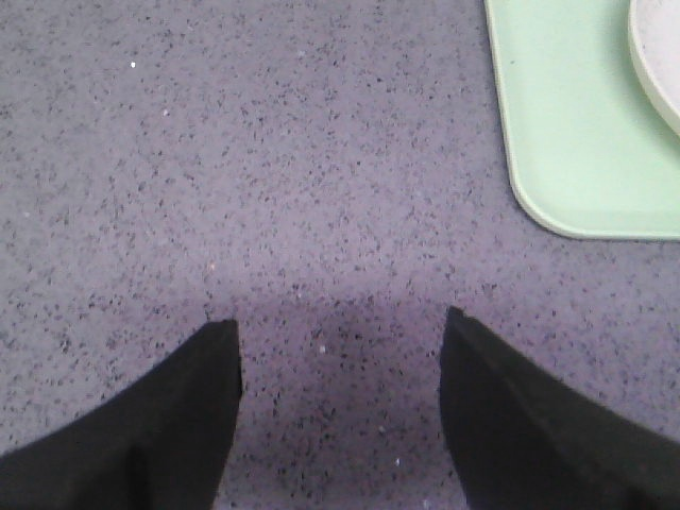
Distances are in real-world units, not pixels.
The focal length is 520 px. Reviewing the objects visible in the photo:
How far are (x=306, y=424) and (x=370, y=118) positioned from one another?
6.38 inches

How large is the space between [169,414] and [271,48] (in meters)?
0.262

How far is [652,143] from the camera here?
0.958 ft

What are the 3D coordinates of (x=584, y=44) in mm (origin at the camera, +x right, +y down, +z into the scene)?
(148, -113, 318)

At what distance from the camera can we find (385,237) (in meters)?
0.261

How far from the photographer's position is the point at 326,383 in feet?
0.758

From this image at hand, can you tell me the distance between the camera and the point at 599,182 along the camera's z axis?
0.919ft

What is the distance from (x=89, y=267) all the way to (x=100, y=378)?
0.052 meters

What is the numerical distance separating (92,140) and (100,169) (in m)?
0.018

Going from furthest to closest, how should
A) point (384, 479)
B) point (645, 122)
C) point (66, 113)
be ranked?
point (645, 122) > point (66, 113) > point (384, 479)

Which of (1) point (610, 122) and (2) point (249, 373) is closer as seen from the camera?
(2) point (249, 373)

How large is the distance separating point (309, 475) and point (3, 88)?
0.252 metres

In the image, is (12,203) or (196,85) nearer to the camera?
(12,203)

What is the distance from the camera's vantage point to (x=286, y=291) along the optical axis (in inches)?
9.69

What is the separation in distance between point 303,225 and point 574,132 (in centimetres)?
16.1

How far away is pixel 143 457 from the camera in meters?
0.072

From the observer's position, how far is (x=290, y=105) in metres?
0.289

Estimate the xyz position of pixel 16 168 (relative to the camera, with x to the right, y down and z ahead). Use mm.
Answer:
(-162, -31, 262)

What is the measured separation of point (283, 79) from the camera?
0.969ft

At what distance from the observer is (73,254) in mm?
247

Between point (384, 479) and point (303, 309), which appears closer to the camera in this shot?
point (384, 479)

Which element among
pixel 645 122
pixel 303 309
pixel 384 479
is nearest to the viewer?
pixel 384 479

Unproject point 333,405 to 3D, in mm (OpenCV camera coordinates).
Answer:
(-3, 76, 228)
